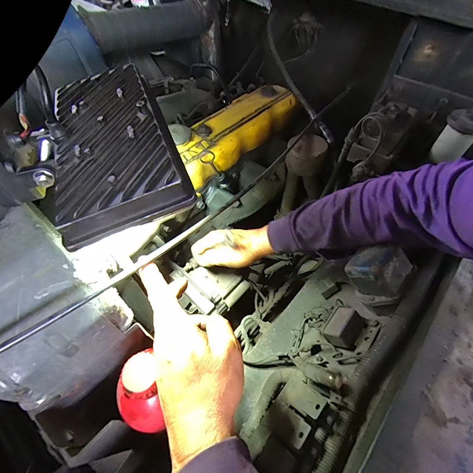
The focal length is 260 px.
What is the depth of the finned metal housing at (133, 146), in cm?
23.5
